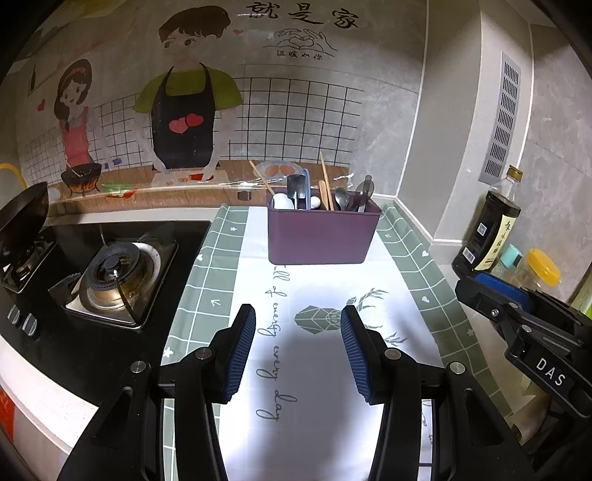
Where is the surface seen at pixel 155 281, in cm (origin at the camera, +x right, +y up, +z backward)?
(-22.7, -5.0, -31.3)

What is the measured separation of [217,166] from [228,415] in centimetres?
48.9

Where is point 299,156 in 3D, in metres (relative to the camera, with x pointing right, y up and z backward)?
(0.006, 0.214, -0.489)

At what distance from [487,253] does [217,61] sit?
678 millimetres

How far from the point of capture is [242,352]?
0.291ft

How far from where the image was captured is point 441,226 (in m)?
0.394

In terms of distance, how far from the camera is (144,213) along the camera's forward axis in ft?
1.611

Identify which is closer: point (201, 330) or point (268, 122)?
point (201, 330)

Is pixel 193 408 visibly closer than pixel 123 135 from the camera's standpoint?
Yes

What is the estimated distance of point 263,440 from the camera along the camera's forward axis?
17.3cm

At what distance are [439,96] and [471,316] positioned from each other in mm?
452

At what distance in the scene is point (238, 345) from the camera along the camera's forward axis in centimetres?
8.6

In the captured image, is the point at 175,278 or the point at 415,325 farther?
the point at 175,278

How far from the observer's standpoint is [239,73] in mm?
357

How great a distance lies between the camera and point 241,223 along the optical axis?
0.485 metres

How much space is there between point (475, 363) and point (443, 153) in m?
0.388

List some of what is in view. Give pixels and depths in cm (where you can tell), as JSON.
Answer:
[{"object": "patterned mat", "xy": [315, 369], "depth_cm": 24.9}, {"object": "chopsticks", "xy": [326, 182]}, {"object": "purple bin", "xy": [321, 236], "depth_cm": 36.6}]

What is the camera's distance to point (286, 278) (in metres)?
0.370
